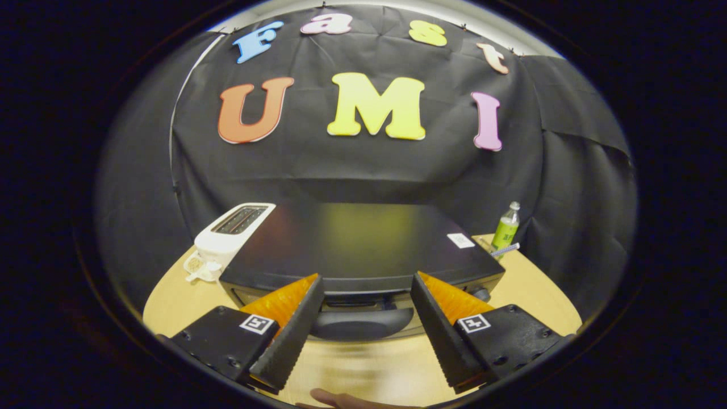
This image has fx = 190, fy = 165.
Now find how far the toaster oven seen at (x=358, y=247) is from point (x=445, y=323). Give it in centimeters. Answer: 16.4 centimetres
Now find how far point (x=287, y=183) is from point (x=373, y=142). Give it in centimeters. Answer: 35.0 centimetres
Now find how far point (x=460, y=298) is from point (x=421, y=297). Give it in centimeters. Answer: 3.0 centimetres
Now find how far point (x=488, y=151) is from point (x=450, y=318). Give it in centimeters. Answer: 82.4 centimetres
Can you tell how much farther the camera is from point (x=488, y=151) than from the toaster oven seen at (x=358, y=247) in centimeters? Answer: 41.1 centimetres
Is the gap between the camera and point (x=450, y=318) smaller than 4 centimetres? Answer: no
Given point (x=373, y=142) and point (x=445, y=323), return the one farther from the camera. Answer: point (x=373, y=142)
